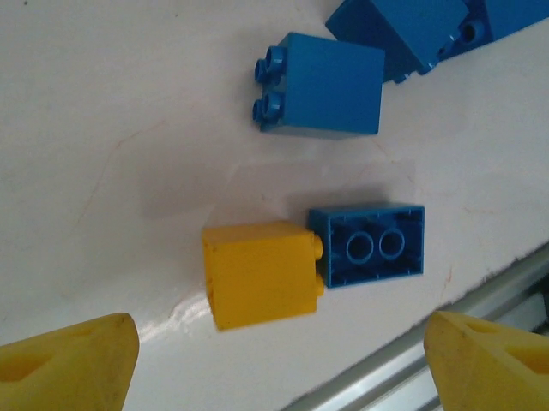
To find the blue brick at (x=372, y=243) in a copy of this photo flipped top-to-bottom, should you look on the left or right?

right

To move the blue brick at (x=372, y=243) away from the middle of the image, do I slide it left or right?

right

